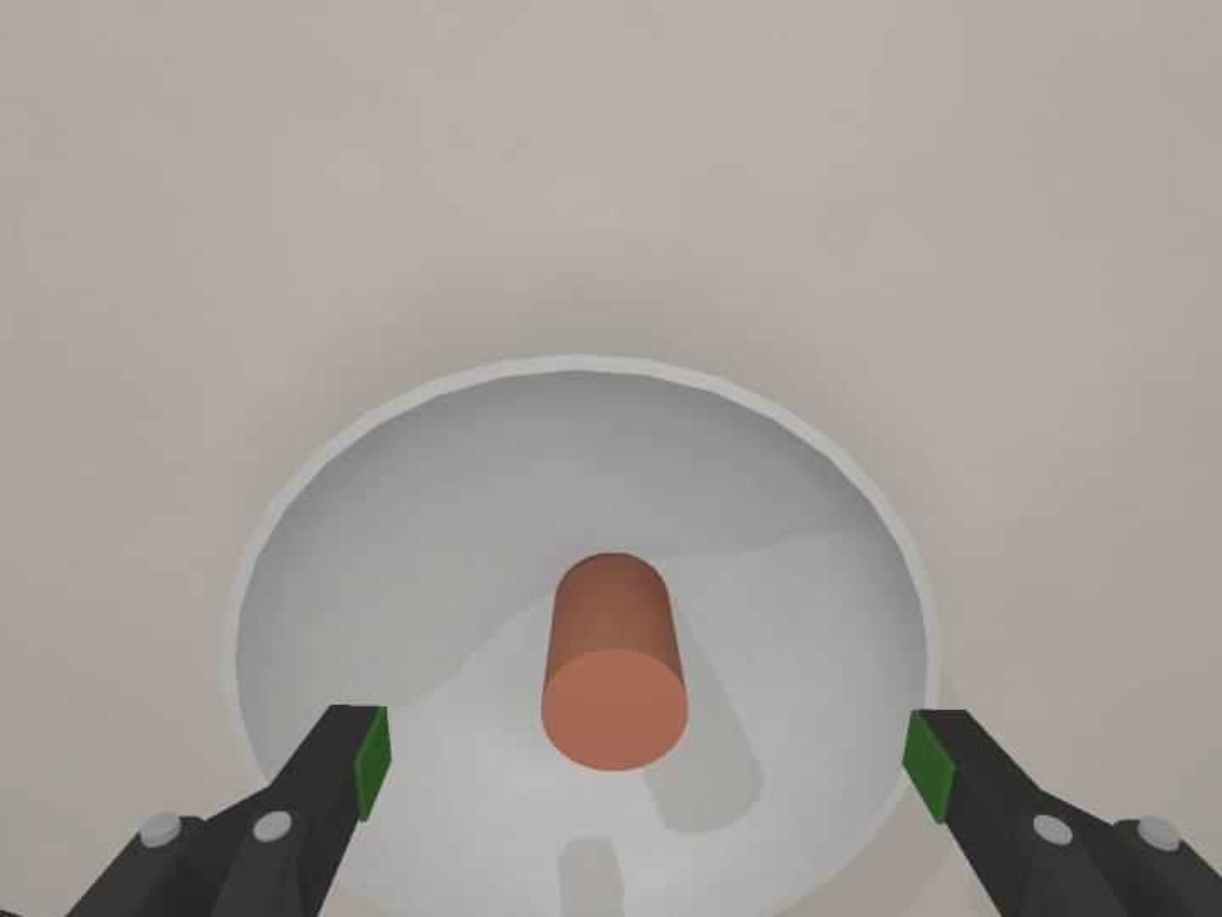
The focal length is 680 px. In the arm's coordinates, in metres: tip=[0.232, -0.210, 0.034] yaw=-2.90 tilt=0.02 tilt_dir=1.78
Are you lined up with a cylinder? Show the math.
Cylinder: pixel (613, 666)
Where the gripper would land: (643, 673)
Gap right in the picture ≈ -0.006 m
Gap up in the picture ≈ 0.001 m
Picture right, in the arm's axes = (cos(yaw), sin(yaw)) = (cos(-2.90), sin(-2.90)) = (-0.971, -0.239)
Picture up, in the arm's axes = (-sin(yaw), cos(yaw)) = (0.239, -0.971)
Move = gap right · picture right + gap up · picture up = -0.006 · (-0.971, -0.239) + 0.001 · (0.239, -0.971) = (0.006, 0.000) m
Goal = tip + move = (0.232, -0.210) + (0.006, 0.000) = (0.238, -0.210) m
Distance to move = √(0.006² + 0.000²) = 0.006 m
Lined up (within 0.02 m)? 0.006 < 0.02, so yes
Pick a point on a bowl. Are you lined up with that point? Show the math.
Bowl: pixel (459, 627)
Where the gripper would land: (643, 673)
Gap right in the picture ≈ -0.047 m
Gap up in the picture ≈ -0.017 m, ignoring height (the point only appears above the landing spot because of the viewpoint)
Picture right, in the arm's axes = (cos(yaw), sin(yaw)) = (cos(-2.90), sin(-2.90)) = (-0.971, -0.239)
Picture up, in the arm's axes = (-sin(yaw), cos(yaw)) = (0.239, -0.971)
Move = gap right · picture right + gap up · picture up = -0.047 · (-0.971, -0.239) + (-0.017) · (0.239, -0.971) = (0.042, 0.028) m
Goal = tip + move = (0.232, -0.210) + (0.042, 0.028) = (0.274, -0.182) m
Distance to move = √(0.042² + 0.028²) = 0.050 m
Lined up (within 0.02 m)? 0.050 ≥ 0.02, so no
